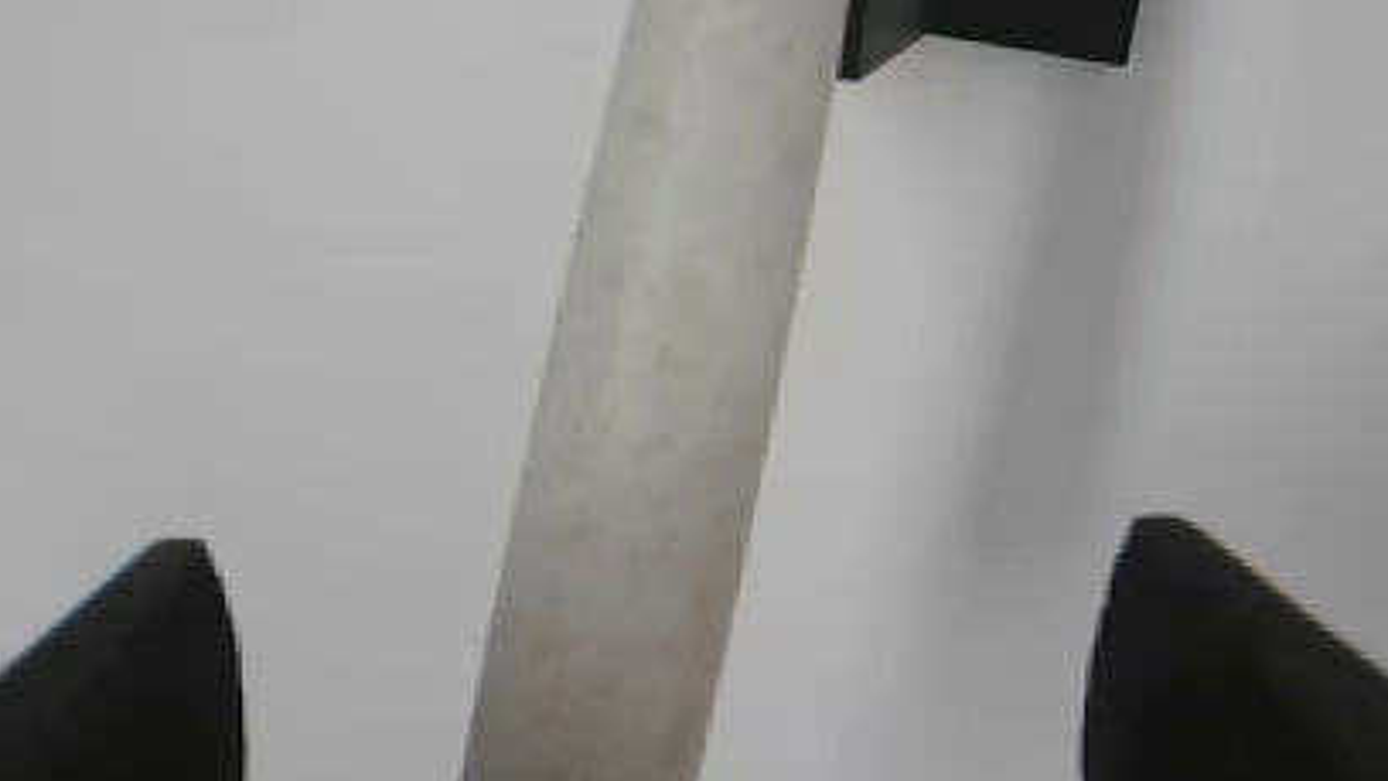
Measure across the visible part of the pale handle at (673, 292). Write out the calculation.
True size ≈ 1.8 cm
Edge pixels: (566, 270), (793, 317)
Apparent size = √((793 − 566)² + (317 − 270)²) = 232 px
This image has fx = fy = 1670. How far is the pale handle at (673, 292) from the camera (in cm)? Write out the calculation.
Depth = focal length × true size / apparent size = 1670 × 1.8 / 232 = 13.0 cm
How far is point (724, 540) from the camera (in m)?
0.13
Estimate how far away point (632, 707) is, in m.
0.13
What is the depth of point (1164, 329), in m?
0.26
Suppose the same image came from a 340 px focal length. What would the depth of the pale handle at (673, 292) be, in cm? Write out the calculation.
Depth = focal length × true size / apparent size = 340 × 1.8 / 232 = 2.6 cm
